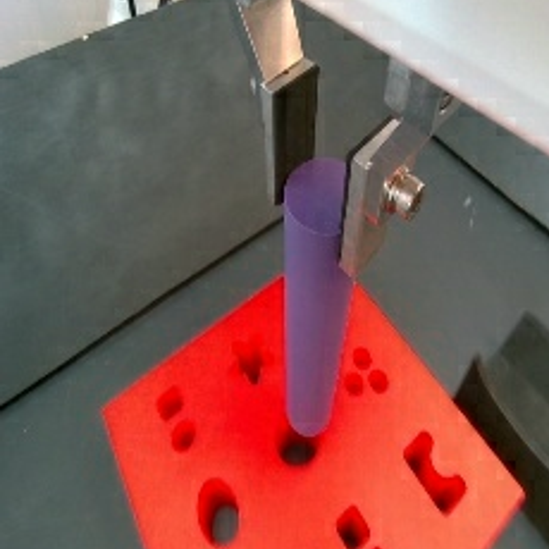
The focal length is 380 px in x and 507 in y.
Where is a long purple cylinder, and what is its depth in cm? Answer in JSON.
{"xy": [316, 299], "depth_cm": 15.9}
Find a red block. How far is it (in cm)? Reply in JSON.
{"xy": [399, 492], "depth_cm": 26.4}
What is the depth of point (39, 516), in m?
0.31
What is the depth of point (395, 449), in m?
0.28
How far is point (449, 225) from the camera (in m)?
0.46
